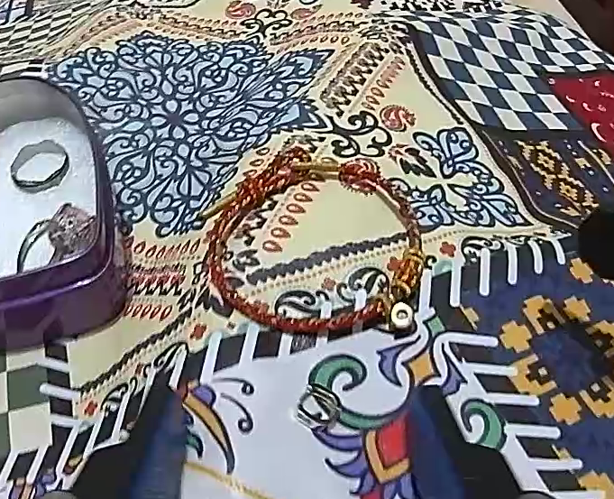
depth of point [157, 277] relative to point [226, 427], how much more
[1] 4.9 centimeters
[2] 22.2 centimeters
[3] 10.5 centimeters
[4] 47.0 centimeters
1

Is it the case that point [388, 480] is closer to the camera than point [89, 180]?
[1] Yes
[2] No
1

depth from camera for point [72, 175]
[1] 6.1 centimeters
[2] 16.9 centimeters
[3] 10.2 centimeters
[4] 28.2 centimeters
2

depth from camera for point [283, 308]
[1] 29.1 centimeters
[2] 14.2 centimeters
[3] 59.7 centimeters
2

10 centimeters: is point [286, 64] farther than that from the camera?
[1] No
[2] Yes
2

how far is point [388, 480] from point [283, 308] in real life
[1] 2.8 centimeters
[2] 9.3 centimeters
[3] 5.1 centimeters
3

